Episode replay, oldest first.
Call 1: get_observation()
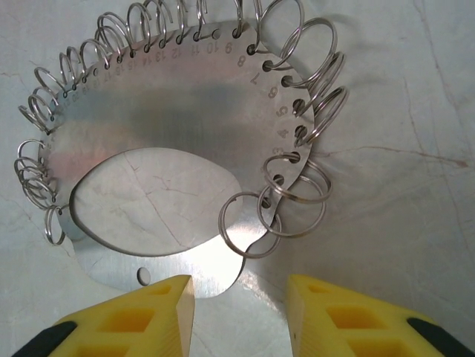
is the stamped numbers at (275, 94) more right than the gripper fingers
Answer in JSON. {"answer": true}
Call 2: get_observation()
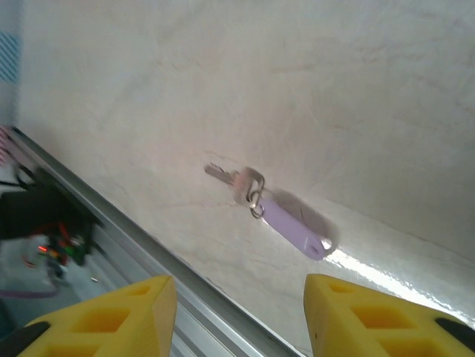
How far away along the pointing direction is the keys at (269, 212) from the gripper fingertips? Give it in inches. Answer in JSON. {"answer_in": 3.3}
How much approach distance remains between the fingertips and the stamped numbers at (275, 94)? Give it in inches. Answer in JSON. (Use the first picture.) {"answer_in": 1.7}
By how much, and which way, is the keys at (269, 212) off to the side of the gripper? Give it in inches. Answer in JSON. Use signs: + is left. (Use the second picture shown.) {"left_in": -0.8}
